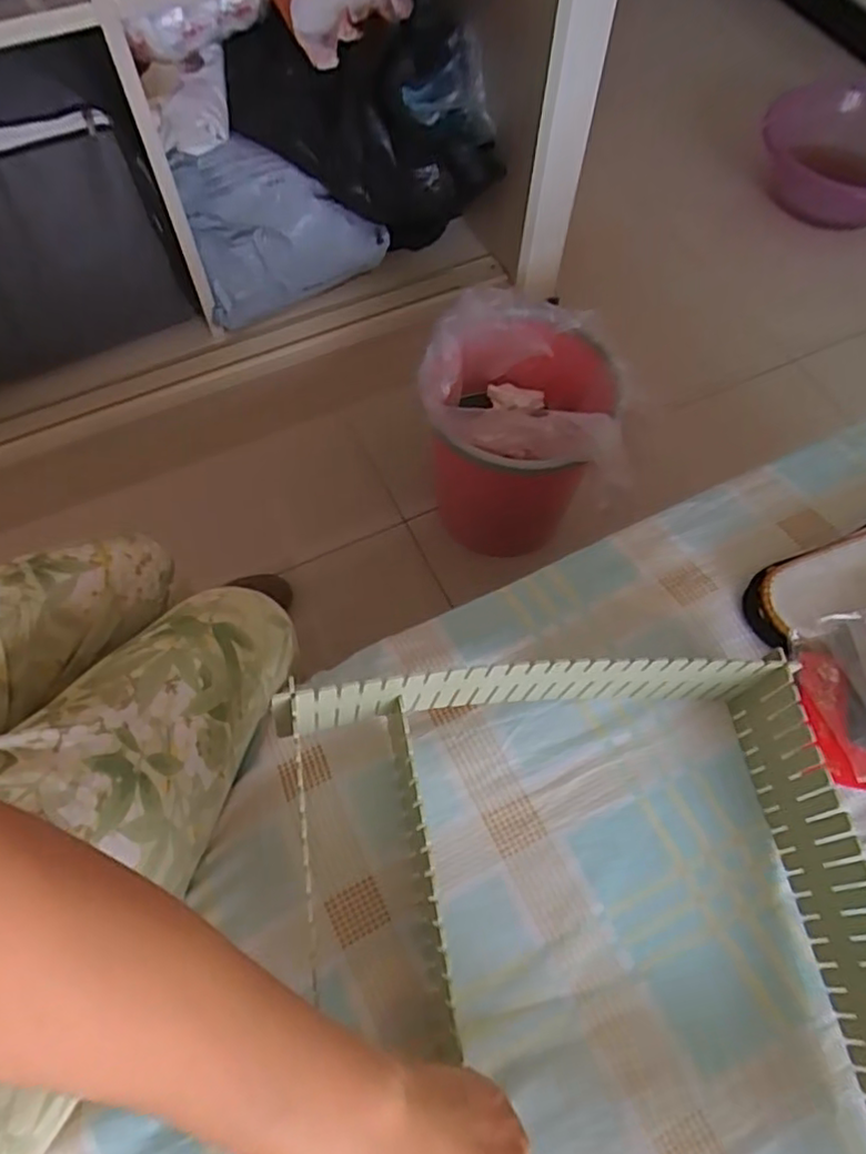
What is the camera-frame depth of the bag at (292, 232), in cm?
103.2
